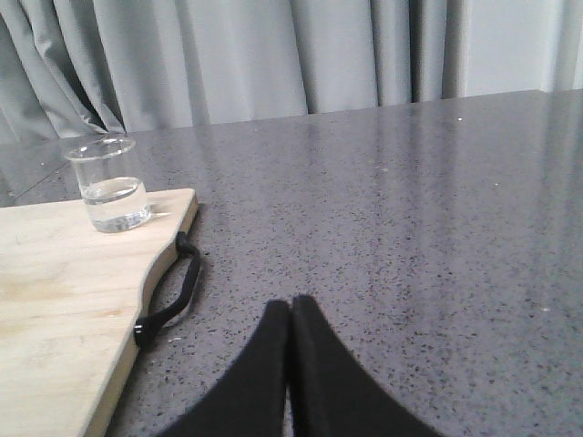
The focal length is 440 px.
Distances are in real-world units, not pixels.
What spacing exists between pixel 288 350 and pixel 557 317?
19.8 cm

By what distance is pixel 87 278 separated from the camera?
282 millimetres

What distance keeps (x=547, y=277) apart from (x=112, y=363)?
24.1cm

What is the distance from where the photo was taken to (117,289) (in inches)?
10.49

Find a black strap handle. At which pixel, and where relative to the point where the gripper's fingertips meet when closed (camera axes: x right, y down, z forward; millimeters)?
(189, 283), offset (-66, 14, 158)

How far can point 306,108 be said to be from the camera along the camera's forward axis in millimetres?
711

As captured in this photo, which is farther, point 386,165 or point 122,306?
point 386,165

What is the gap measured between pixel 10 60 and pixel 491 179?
692 mm

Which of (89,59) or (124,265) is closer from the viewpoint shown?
(124,265)

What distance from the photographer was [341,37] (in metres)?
0.664

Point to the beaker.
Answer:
(107, 185)

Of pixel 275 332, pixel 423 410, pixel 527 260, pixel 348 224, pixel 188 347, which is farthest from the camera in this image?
pixel 348 224

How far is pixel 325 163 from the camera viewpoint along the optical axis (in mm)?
490

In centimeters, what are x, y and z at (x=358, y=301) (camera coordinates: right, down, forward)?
(3.7, 5.4, 25.9)

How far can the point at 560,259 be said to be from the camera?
0.910 ft

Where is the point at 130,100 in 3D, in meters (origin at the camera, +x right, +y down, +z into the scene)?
(-0.255, -0.168, 0.695)

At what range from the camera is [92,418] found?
0.597 ft

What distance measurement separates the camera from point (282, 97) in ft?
2.292

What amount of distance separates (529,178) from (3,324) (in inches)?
15.96
